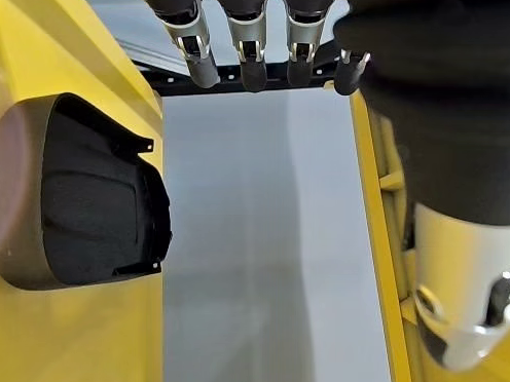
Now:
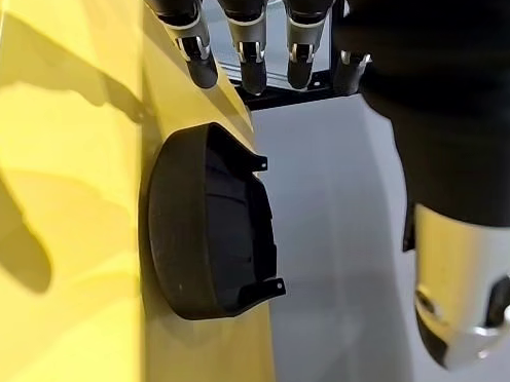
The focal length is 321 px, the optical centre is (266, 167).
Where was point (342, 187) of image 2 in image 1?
[258, 179]
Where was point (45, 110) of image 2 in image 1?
out of view
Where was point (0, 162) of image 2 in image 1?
out of view
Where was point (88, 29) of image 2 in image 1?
out of view
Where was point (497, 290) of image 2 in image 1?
on the gripper
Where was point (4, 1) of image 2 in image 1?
out of view
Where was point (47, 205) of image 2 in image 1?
out of view
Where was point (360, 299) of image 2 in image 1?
[268, 289]
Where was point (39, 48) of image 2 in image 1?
out of view
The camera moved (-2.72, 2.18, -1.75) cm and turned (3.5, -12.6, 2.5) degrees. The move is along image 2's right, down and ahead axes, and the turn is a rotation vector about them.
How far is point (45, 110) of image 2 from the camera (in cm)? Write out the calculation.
Match in image 1: out of view, so can't triangulate
Estimated depth ≈ 17.1 cm
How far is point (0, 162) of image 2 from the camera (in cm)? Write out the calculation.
Match in image 1: out of view, so can't triangulate
Estimated depth ≈ 14.2 cm
